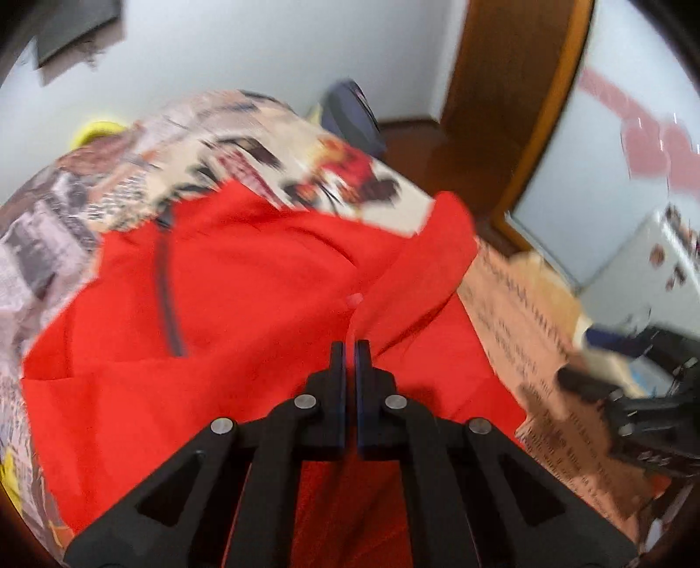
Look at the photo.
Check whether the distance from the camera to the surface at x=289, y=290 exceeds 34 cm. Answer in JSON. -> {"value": false}
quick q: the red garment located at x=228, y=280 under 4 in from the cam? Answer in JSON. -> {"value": false}
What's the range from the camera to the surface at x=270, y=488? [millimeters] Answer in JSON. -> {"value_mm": 44}
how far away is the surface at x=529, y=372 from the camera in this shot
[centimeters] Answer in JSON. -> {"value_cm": 18.2}
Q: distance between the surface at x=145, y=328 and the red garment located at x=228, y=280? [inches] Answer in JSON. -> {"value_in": 3.0}
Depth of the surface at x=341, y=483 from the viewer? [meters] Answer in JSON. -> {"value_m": 0.112}
